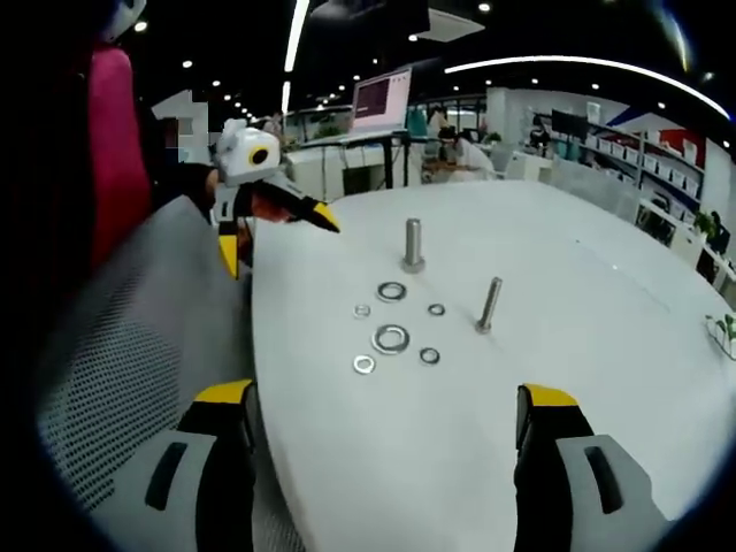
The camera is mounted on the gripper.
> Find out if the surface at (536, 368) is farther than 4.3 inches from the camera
Yep
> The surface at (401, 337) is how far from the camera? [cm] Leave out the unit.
22.5
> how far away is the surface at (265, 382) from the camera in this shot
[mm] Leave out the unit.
187
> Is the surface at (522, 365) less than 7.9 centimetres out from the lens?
Nope
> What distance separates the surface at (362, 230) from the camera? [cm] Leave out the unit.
43.5
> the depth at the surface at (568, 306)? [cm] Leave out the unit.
23.6
